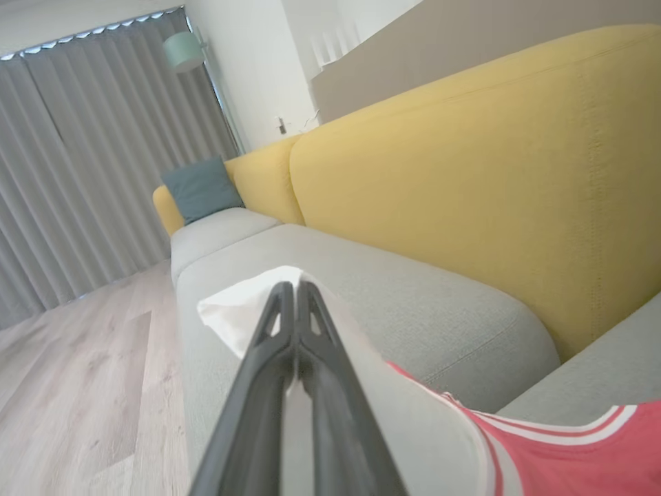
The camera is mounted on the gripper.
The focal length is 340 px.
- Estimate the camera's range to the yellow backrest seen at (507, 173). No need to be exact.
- The range from the camera to the yellow backrest seen at (507, 173) is 54 centimetres.
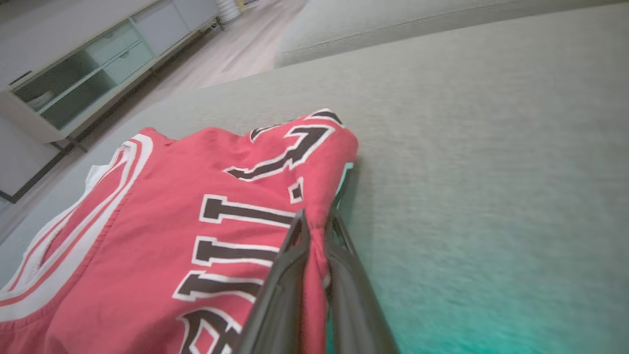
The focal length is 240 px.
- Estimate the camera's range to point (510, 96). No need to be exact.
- The range from the camera to point (510, 96) is 13 centimetres.
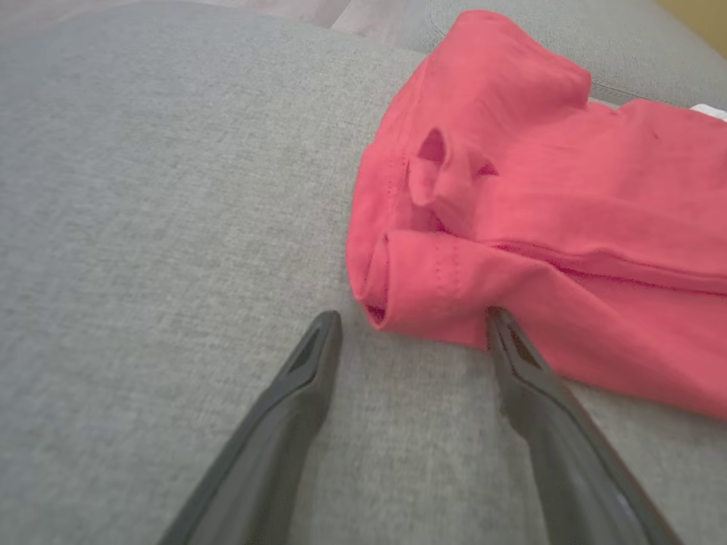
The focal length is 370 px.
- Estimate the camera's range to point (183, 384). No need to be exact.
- The range from the camera to point (183, 384) is 9 centimetres.
